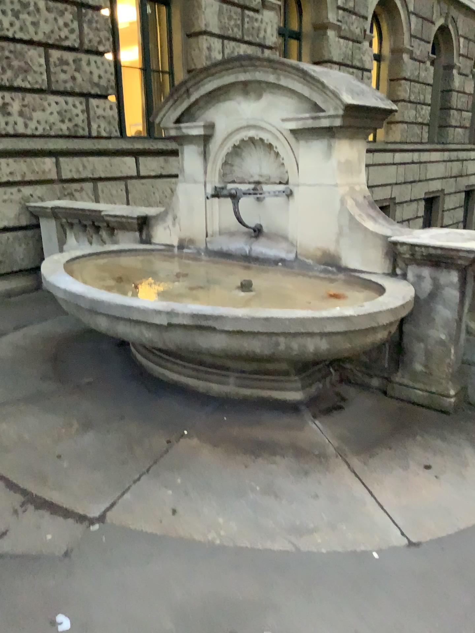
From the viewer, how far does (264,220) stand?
4.04 meters

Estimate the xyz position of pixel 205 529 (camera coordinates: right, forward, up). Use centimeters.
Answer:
(-14, 229, -96)

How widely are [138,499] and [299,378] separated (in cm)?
140

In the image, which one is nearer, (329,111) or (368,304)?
(368,304)

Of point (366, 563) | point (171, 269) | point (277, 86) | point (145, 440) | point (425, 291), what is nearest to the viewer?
point (366, 563)

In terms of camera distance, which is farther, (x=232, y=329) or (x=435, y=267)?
(x=435, y=267)

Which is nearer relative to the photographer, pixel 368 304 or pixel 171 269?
pixel 368 304

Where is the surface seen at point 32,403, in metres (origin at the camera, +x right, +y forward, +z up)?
(-1.37, 3.51, -0.63)

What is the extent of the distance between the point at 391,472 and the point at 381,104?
2.36 m

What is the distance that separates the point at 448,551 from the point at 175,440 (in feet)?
4.95

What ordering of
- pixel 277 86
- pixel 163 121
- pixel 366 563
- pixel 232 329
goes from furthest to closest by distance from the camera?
pixel 163 121 > pixel 277 86 > pixel 232 329 > pixel 366 563

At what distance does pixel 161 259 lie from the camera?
475 centimetres

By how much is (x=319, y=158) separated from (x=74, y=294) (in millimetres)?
1822

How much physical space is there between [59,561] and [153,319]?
48.9 inches

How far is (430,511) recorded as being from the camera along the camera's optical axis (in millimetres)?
2379

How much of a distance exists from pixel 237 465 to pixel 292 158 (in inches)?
84.5

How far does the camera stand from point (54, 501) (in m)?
2.48

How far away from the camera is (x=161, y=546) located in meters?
2.19

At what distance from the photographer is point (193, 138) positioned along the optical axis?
424 centimetres

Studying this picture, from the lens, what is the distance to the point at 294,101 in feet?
11.5

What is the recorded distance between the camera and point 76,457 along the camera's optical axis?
9.34 feet

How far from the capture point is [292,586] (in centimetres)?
199

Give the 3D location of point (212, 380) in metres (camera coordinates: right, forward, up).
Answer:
(-0.16, 3.55, -0.48)
